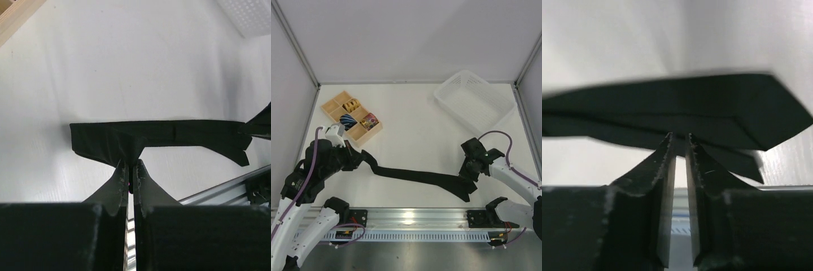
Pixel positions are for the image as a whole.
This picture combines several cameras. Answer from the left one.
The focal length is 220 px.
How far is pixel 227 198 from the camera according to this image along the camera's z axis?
0.499 meters

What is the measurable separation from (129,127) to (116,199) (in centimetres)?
31.3

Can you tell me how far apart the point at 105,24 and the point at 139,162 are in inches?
13.27

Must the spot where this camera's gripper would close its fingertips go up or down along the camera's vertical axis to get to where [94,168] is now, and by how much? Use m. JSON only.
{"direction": "down", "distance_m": 0.037}

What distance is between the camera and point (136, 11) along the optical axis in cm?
42.2

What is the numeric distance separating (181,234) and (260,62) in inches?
27.15

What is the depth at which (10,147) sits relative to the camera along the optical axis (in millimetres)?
304

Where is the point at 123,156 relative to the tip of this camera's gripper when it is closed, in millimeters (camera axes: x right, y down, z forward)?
(-4, -4, -6)

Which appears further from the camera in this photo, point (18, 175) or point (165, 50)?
point (165, 50)

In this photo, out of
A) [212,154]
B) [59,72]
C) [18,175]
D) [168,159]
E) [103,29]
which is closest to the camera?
[18,175]

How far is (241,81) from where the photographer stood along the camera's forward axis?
0.552 metres

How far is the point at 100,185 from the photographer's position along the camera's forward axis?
0.363 m

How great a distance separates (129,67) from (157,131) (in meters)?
0.130

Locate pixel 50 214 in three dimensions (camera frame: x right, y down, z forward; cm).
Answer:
(-1.3, 1.2, 3.3)

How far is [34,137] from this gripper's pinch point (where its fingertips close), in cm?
22.4

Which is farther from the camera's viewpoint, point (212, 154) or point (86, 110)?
point (212, 154)

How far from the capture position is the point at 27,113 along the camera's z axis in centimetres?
31.8

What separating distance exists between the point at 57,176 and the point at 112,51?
23.3 cm

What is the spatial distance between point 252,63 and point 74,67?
0.475m

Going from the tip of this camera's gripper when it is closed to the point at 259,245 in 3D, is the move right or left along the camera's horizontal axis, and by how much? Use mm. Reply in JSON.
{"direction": "right", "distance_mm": 21}

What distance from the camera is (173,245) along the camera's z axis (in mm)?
30

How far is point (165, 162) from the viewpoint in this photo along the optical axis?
42.9 centimetres

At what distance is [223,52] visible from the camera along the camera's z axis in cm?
52.9

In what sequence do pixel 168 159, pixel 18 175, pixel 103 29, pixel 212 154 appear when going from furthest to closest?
1. pixel 212 154
2. pixel 168 159
3. pixel 103 29
4. pixel 18 175

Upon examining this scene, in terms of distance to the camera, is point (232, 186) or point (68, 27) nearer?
point (68, 27)

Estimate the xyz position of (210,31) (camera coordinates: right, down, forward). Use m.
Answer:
(0.175, -0.246, 0.513)

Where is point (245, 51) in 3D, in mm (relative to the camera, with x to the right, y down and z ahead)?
(288, -220, 570)
